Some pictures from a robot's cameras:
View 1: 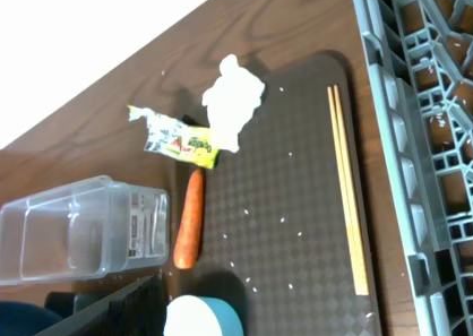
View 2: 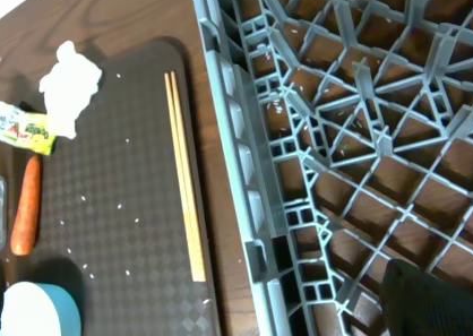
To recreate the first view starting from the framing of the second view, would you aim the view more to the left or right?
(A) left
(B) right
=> (A) left
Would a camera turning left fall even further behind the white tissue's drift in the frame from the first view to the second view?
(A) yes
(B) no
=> (B) no
